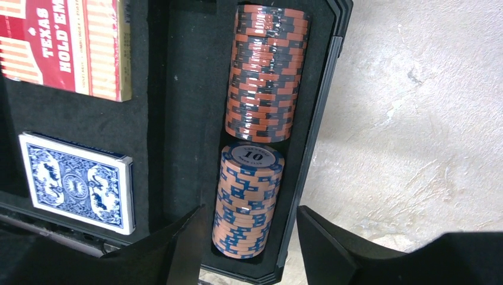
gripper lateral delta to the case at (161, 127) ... 6.5 cm left
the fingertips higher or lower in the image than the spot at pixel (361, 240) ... higher
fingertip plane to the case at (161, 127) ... 6.4 cm
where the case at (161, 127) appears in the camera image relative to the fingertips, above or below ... above
